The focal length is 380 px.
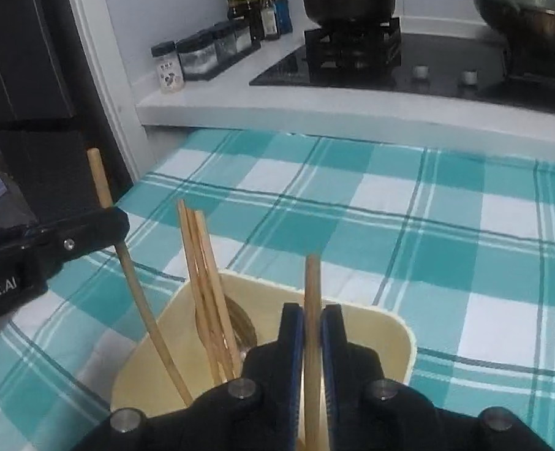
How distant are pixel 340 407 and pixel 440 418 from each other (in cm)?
2.3

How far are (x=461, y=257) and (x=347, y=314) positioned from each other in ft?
0.732

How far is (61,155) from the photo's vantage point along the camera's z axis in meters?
0.961

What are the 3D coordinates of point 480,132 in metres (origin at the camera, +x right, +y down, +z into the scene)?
(0.291, -0.134, 0.475)

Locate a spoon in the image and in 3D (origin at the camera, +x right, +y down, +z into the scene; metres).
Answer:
(243, 330), at (-0.026, 0.077, 0.269)

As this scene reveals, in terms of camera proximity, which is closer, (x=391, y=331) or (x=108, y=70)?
(x=391, y=331)

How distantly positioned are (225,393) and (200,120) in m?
0.690

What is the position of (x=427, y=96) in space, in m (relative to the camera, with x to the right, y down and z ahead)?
(0.247, -0.215, 0.565)

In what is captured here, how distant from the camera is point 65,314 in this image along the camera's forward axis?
0.415 metres

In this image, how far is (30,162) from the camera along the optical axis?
3.738 ft

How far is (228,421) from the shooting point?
0.072 metres

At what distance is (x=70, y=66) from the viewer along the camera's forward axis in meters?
0.678

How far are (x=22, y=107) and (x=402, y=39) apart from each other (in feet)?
3.676

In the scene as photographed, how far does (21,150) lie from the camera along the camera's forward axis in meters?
1.122

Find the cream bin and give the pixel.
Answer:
(381, 345)

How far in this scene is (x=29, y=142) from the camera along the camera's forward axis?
1.039m

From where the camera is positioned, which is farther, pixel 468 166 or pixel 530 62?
pixel 530 62

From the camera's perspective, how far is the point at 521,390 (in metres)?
0.253

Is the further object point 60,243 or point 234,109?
point 234,109
